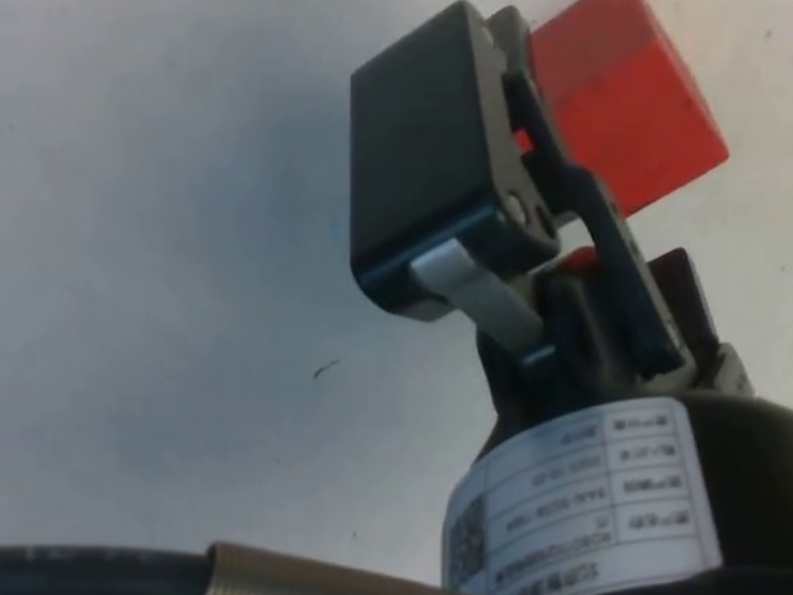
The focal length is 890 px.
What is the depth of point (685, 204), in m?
0.344
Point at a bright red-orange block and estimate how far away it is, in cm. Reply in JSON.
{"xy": [635, 119], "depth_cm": 26.0}
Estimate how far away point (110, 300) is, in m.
0.362
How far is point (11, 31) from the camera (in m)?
0.288
